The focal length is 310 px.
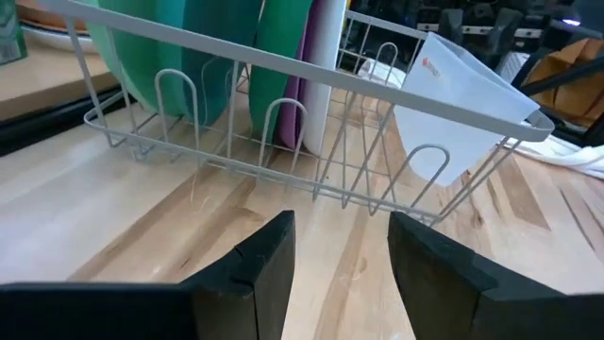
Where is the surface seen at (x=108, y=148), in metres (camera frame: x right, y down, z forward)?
(-0.201, -0.025, 0.310)

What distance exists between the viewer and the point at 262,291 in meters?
0.065

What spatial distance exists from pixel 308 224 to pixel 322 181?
0.220 ft

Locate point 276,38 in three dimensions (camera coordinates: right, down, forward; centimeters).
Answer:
(-2.2, -10.5, 23.8)

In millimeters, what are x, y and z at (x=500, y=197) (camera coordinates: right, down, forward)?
(265, 34, 410)

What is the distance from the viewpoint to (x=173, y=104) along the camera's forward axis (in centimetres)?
29.0

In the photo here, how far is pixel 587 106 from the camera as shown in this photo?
134.3 cm

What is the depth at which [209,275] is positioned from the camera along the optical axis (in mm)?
63

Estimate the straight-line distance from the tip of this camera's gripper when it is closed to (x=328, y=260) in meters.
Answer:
0.163

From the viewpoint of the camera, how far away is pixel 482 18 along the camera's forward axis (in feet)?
1.482

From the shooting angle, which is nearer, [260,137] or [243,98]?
[260,137]

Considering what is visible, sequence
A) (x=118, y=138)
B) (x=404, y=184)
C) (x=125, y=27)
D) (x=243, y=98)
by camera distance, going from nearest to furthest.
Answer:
(x=125, y=27), (x=118, y=138), (x=404, y=184), (x=243, y=98)

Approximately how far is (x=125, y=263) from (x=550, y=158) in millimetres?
659

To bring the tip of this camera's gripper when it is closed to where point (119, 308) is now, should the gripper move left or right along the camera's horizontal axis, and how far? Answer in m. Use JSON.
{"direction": "left", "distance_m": 0.032}

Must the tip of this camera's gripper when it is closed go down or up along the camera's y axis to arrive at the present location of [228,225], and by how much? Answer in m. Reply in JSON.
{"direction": "down", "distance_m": 0.027}

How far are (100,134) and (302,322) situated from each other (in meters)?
0.284

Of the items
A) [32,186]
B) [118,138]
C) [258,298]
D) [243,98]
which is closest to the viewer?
[258,298]

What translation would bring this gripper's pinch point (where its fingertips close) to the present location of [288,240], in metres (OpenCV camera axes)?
(-0.015, 0.001, -0.018)

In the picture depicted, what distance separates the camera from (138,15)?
0.224m

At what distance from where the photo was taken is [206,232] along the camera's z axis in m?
0.256

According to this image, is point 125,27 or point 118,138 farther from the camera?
point 118,138

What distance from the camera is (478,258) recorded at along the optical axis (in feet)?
0.229

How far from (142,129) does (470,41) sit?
48.1 centimetres

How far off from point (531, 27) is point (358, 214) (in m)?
0.392

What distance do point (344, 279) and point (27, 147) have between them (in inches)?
12.48

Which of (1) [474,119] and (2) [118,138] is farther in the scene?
(2) [118,138]

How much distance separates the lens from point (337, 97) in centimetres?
55.1
